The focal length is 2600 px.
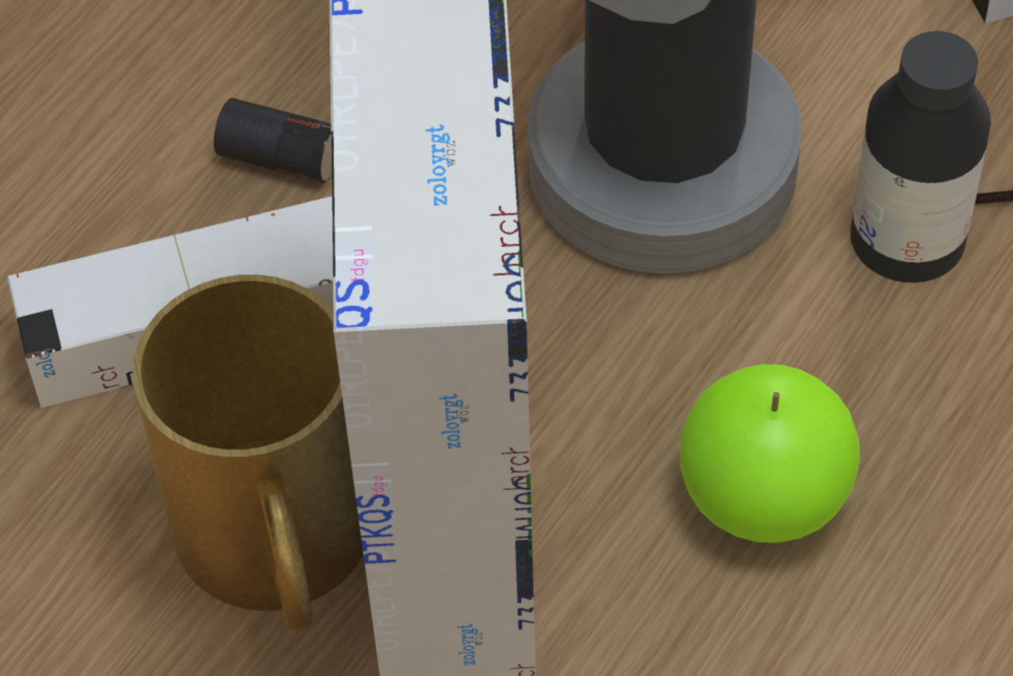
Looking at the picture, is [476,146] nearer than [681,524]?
Yes

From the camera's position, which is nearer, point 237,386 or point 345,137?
point 345,137

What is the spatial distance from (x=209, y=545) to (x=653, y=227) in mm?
233

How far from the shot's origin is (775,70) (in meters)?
1.13

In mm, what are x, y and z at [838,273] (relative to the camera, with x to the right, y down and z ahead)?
(141, -27, 1105)

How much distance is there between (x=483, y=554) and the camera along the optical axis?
84.0 cm

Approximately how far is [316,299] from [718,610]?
0.662ft

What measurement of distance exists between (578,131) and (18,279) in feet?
0.80

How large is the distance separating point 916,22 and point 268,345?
0.36 m

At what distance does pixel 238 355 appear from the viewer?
1.01 m

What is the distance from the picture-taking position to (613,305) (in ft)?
3.60

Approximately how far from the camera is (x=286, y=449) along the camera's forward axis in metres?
0.93

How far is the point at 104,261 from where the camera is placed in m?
1.07

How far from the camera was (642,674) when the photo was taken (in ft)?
3.29

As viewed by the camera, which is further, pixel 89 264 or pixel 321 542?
pixel 89 264

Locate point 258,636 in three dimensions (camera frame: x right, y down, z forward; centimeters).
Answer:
(-9.7, 11.6, 101.4)

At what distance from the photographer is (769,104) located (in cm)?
111.3
